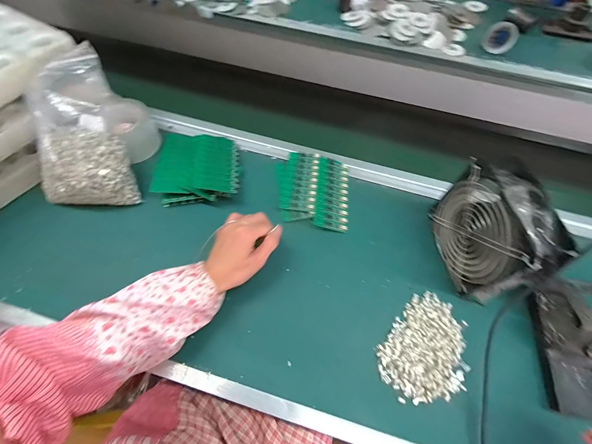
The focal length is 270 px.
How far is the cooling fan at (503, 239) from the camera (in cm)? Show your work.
Endpoints: (471, 159), (529, 284)
True span: about 18.9 cm
Apparent span = sqrt((529 - 471)^2 + (284 - 159)^2) = 138 px
Depth = focal length * true span / apparent span = 270 * 18.9 / 138 = 37.0 cm
